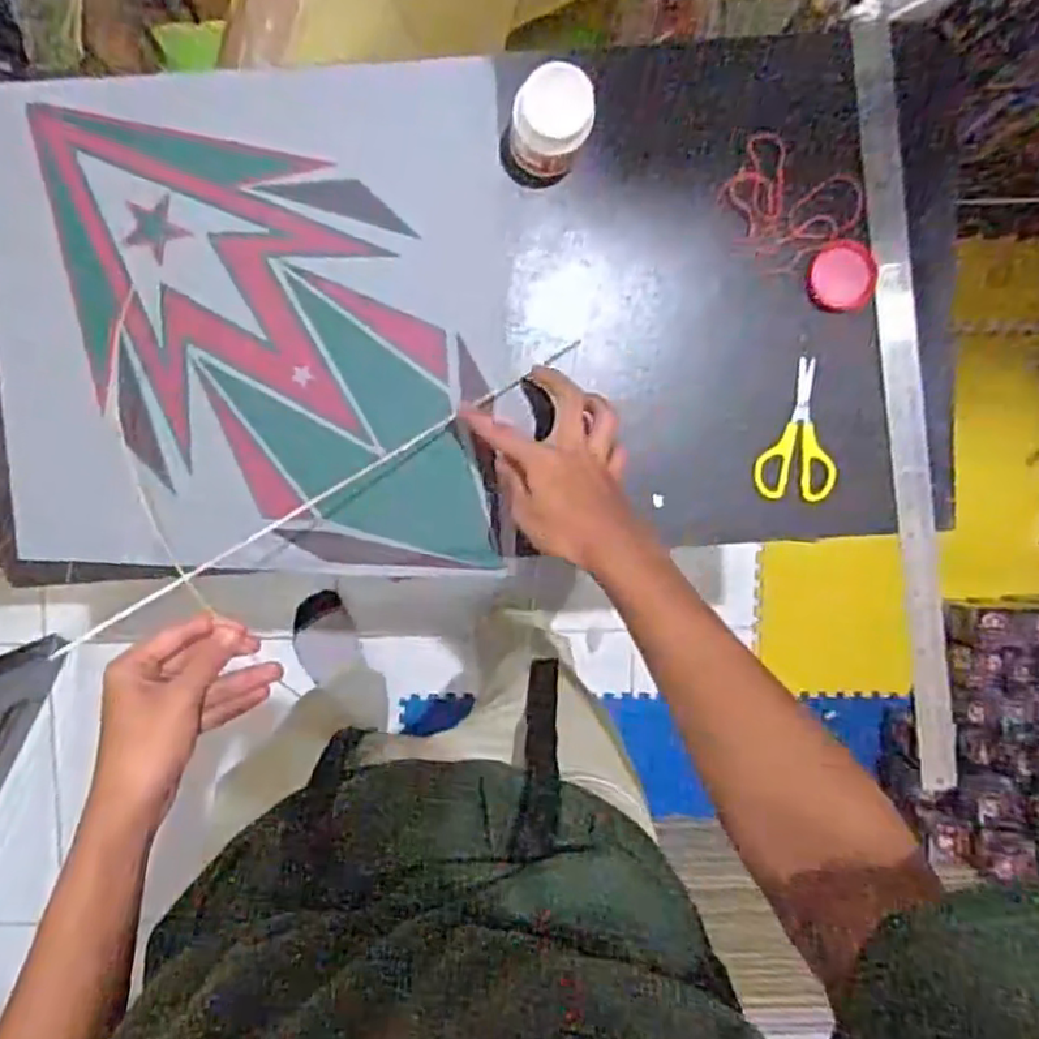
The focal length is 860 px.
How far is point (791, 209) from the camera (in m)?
0.689
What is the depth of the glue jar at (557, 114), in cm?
65.4
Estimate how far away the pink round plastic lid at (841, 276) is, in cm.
69.5
